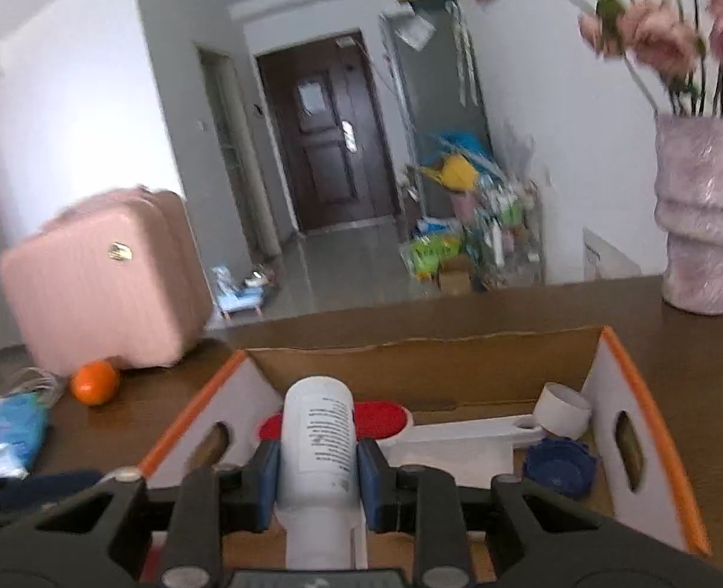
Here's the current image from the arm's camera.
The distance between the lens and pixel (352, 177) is 4.671 m.
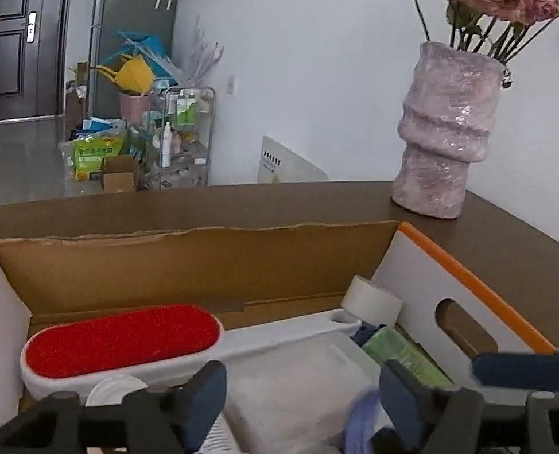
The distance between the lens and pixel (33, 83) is 3.720 m.
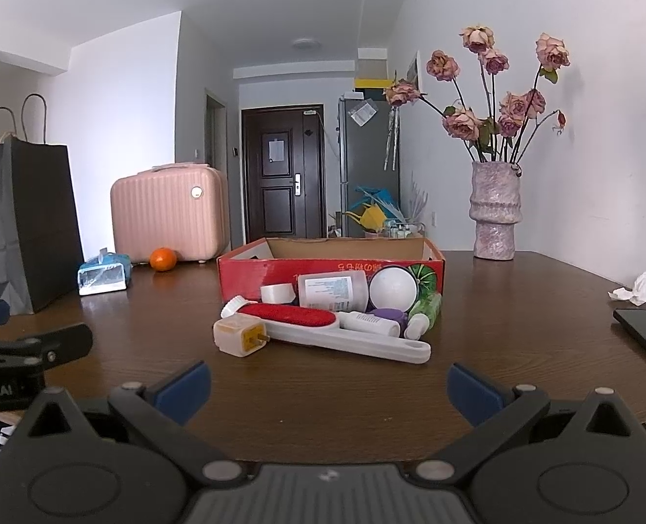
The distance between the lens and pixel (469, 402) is 0.105 m.
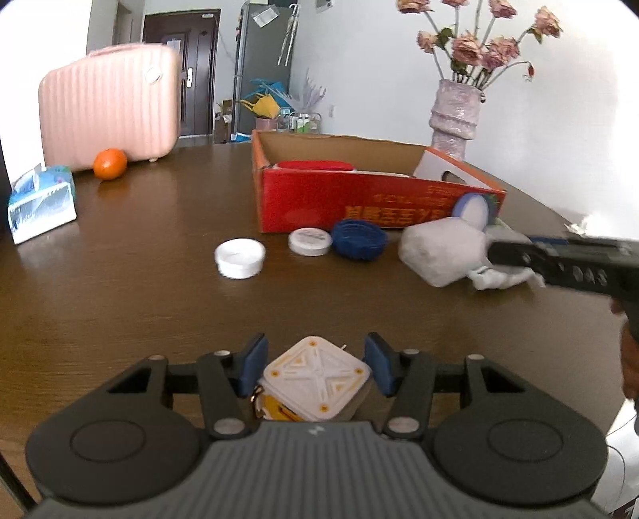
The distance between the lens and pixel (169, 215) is 0.319 m.
